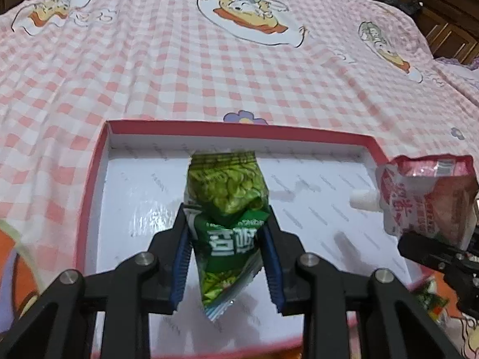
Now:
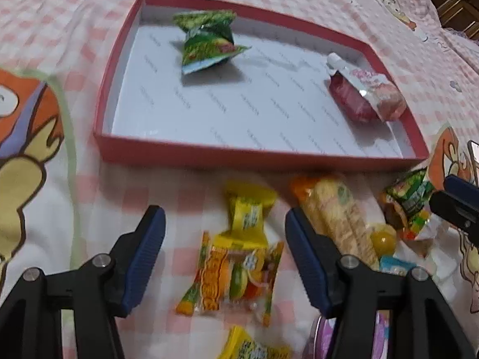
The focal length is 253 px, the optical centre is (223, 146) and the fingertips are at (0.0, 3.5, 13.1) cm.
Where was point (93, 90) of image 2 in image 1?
[67, 263]
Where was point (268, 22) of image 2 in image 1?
[259, 137]
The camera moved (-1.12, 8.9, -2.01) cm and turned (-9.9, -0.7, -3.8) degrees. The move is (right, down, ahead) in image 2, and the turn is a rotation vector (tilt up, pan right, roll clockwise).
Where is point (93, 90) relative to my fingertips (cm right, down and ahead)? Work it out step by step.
Same point in image 1: (67, 263)
Lens distortion: too large to triangulate
Depth ≈ 16.3 cm
Right of the camera ≈ -9.4 cm
Down from the camera ≈ -4.1 cm
From the fingertips = (right, down, depth) - fingertips = (-9.4, -4.1, 16.3) - (0.0, 3.5, 13.1) = (-9.4, -7.6, 3.2) cm
Would the fingertips close on that exact spot? no
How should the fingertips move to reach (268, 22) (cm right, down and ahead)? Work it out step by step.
Same point in image 1: (259, 137)
Lens distortion: too large to triangulate
Depth ≈ 24.7 cm
Right of the camera ≈ 4.9 cm
Down from the camera ≈ -13.5 cm
From the fingertips = (right, down, depth) - fingertips = (4.9, -13.5, 24.7) - (0.0, 3.5, 13.1) = (4.9, -17.0, 11.6) cm
Would the fingertips close on that exact spot? no
